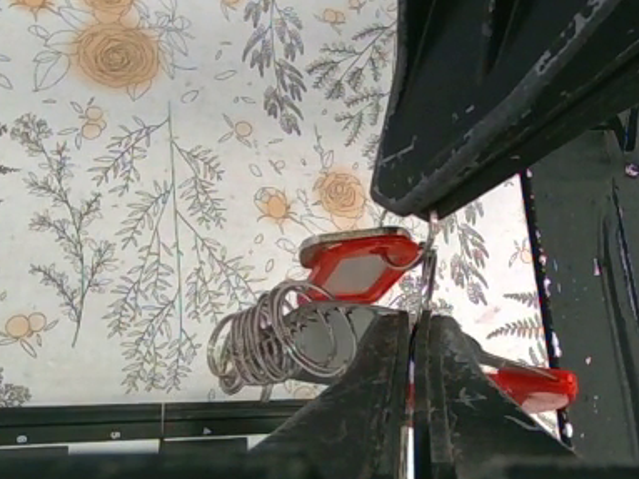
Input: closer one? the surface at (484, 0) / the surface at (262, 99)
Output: Looks like the surface at (484, 0).
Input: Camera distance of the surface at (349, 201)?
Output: 405 mm, roughly.
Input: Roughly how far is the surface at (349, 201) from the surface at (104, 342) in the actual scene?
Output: They're about 145 mm apart.
